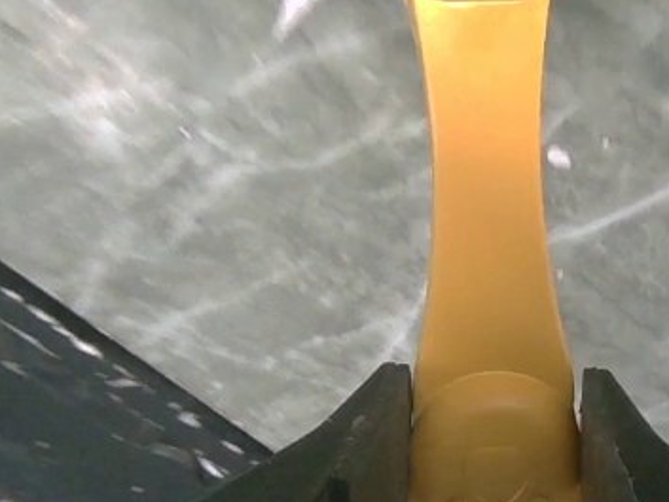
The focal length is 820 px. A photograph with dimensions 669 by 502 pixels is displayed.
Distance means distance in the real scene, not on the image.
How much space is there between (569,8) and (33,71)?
0.494ft

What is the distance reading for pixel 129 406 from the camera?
277 mm

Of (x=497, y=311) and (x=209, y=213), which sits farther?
(x=209, y=213)

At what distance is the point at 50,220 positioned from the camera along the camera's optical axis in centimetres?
26.1

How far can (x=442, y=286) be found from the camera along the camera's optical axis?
0.14m

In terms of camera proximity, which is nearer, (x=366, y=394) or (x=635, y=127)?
(x=366, y=394)

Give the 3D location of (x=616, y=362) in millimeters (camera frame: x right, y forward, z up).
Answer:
(96, 268, -38)

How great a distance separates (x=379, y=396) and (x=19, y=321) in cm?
17.4

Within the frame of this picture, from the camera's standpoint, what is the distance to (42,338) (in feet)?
0.89

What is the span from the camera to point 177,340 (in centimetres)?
27.1

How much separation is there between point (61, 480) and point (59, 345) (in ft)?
0.15

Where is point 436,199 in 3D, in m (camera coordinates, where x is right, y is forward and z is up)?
(0.016, 0.131, 0.008)

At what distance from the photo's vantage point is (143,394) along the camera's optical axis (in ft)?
0.91

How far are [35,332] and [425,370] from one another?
167mm

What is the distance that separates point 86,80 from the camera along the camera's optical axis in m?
0.25

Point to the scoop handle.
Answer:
(489, 207)

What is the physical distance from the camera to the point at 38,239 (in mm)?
263

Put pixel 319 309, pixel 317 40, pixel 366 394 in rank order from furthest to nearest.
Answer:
pixel 319 309
pixel 317 40
pixel 366 394
